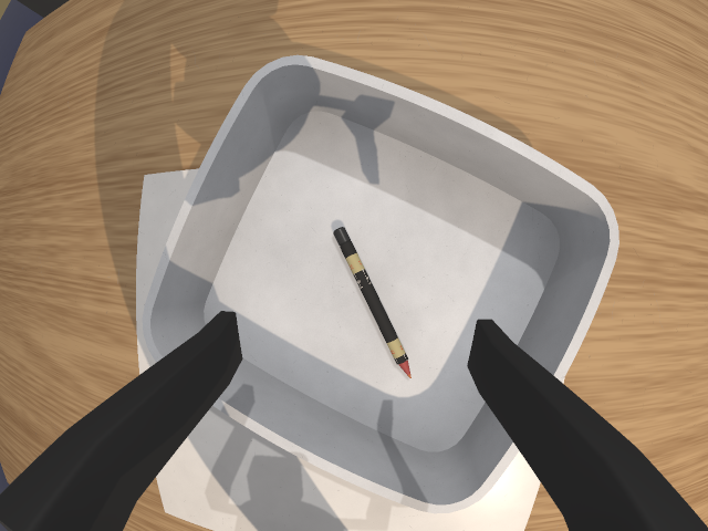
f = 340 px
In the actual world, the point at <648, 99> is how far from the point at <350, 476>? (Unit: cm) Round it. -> 39
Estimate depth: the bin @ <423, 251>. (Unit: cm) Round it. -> 23
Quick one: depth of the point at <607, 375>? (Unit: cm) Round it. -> 21
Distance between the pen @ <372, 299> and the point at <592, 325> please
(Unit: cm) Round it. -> 17
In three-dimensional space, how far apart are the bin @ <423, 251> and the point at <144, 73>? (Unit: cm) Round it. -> 33
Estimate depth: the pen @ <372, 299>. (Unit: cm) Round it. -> 22
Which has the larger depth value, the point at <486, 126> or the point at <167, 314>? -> point at <167, 314>
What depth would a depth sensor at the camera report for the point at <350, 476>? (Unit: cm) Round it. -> 17
